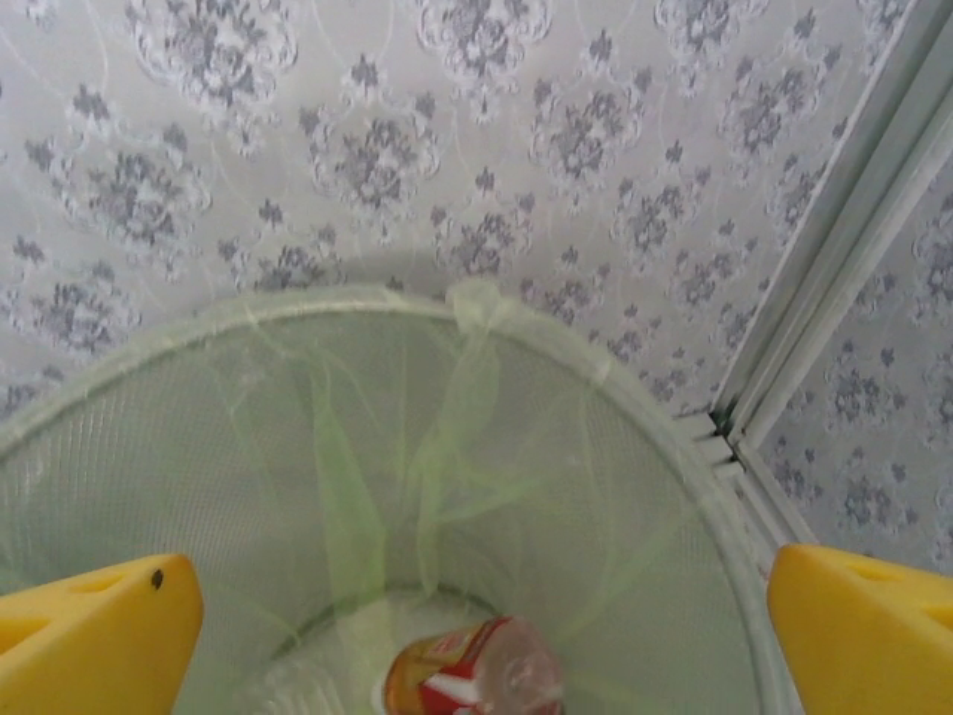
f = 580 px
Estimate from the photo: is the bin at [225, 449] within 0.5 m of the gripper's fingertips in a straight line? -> Yes
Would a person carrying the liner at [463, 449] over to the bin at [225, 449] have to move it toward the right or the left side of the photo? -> Left
